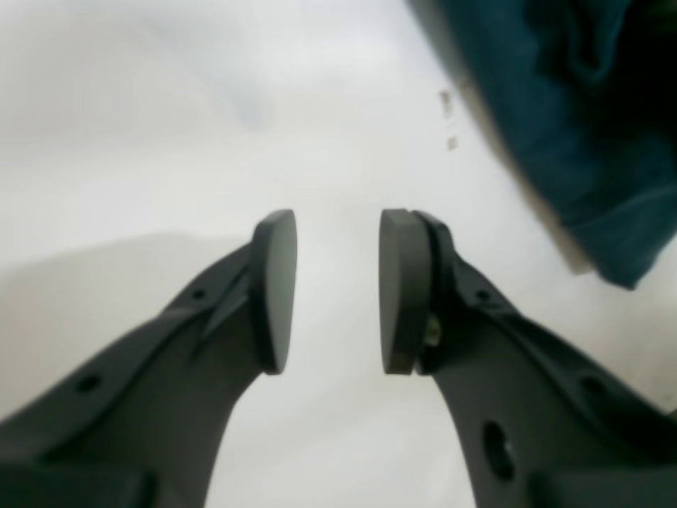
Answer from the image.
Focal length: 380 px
Is point x=311, y=432 further away from the camera than point x=448, y=370?
(A) Yes
(B) No
A
Need the camera-distance difference: point x=349, y=214 minus point x=545, y=413.
(A) 9 cm
(B) 18 cm
A
how far away is point x=6, y=284 from the camera in this shot
(A) 13 cm
(B) 7 cm
(C) 48 cm
(D) 25 cm
A
Point x=311, y=432 from point x=545, y=413, distance?
(A) 24 cm
(B) 12 cm
B
please estimate depth for point x=70, y=270
(A) 28 cm
(B) 6 cm
(C) 13 cm
C
How far is point x=362, y=100 from me, looking through this camera?
(A) 14 cm
(B) 8 cm
(C) 49 cm
(D) 27 cm
A
Point x=362, y=100 from point x=448, y=370, distance?
(A) 10 cm
(B) 5 cm
(C) 47 cm
(D) 22 cm
A
